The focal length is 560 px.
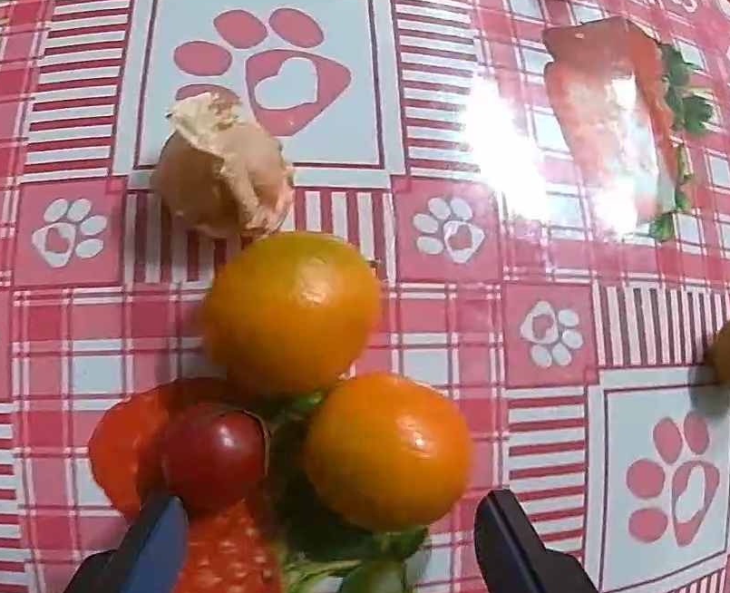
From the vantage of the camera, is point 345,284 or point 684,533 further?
point 684,533

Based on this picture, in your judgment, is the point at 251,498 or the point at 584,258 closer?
the point at 251,498

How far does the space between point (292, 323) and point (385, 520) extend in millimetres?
44

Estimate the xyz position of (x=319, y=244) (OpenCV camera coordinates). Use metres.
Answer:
(-0.009, -0.011, 0.112)

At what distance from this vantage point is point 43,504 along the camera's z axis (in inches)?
4.39

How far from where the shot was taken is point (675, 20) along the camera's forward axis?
18.8cm

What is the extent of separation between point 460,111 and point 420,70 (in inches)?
0.66

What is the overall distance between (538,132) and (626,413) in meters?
0.09

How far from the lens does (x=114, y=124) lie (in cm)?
13.1

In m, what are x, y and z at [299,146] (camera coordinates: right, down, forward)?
(-0.017, -0.039, 0.141)

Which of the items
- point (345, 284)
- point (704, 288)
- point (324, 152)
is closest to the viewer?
point (345, 284)

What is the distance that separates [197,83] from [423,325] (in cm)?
8.8

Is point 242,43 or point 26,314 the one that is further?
point 242,43

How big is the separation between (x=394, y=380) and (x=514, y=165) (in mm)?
78

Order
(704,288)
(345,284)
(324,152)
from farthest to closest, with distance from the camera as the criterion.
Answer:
(704,288) > (324,152) > (345,284)

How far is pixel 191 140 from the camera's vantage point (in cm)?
10.4

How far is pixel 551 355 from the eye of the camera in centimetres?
14.7

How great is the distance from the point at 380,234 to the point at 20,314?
93 millimetres

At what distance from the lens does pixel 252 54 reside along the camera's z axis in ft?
0.47

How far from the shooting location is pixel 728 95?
187mm

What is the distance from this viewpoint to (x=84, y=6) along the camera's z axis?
0.441 feet

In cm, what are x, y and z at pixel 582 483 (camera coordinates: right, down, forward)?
(6.2, 5.1, 14.3)

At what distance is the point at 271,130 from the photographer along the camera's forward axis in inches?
5.51
